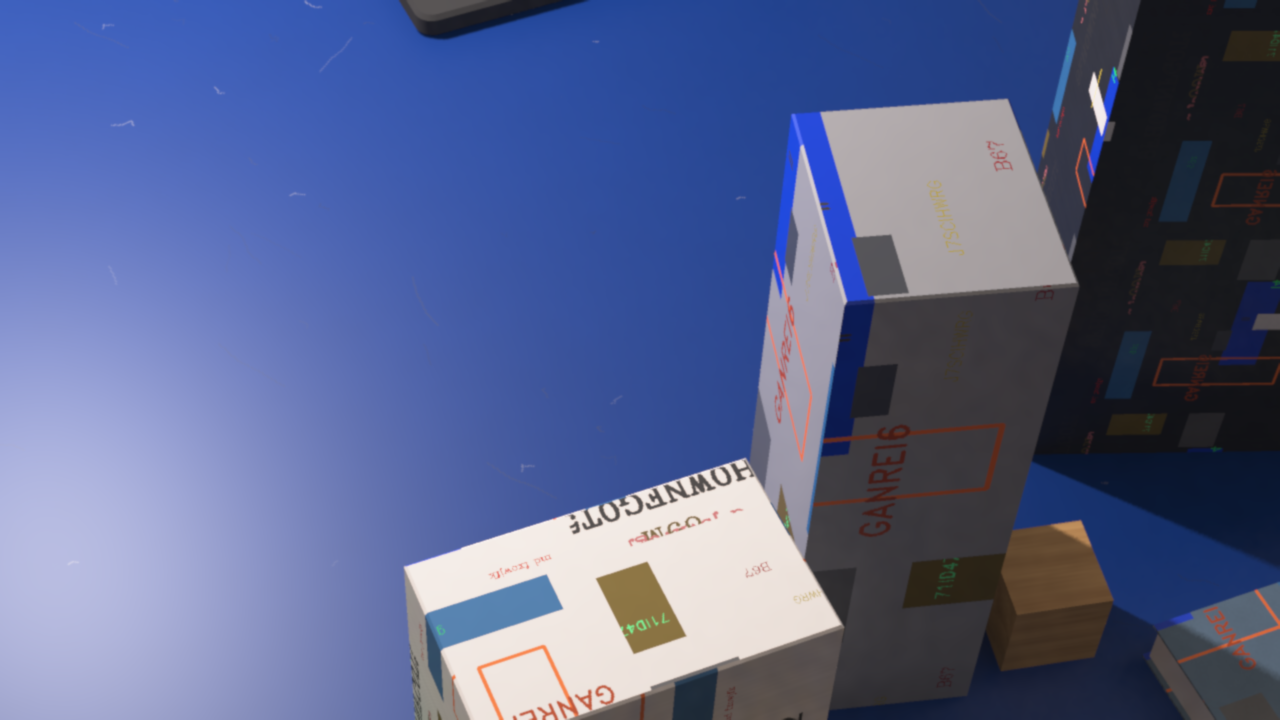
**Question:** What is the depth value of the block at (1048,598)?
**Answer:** ~75.6 cm.

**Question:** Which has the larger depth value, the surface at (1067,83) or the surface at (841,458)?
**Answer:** The surface at (1067,83).

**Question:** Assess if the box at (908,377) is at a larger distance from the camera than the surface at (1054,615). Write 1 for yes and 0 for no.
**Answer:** 0

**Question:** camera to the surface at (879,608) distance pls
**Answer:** ~72.0 cm.

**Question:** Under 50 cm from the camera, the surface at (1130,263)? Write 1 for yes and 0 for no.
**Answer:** 0

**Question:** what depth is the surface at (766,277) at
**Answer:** ~90.1 cm.

